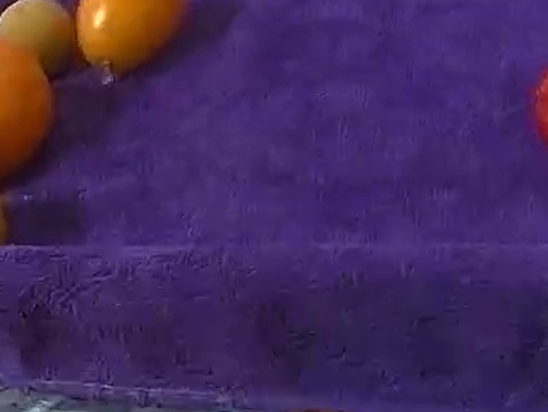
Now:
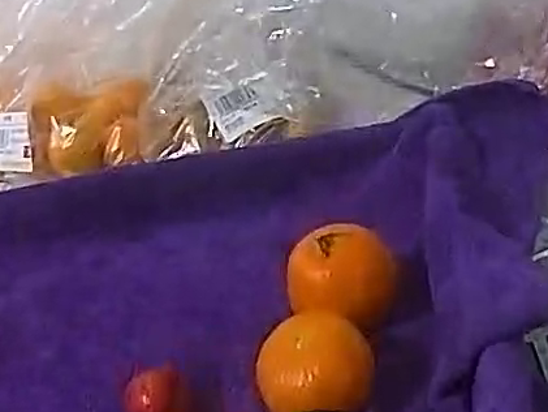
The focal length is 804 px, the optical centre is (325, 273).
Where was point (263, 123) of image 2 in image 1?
out of view
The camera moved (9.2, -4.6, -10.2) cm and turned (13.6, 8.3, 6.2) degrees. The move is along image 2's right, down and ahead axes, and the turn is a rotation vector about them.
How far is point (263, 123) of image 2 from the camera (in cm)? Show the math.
Match in image 1: out of view, so can't triangulate
Depth ≈ 42.5 cm
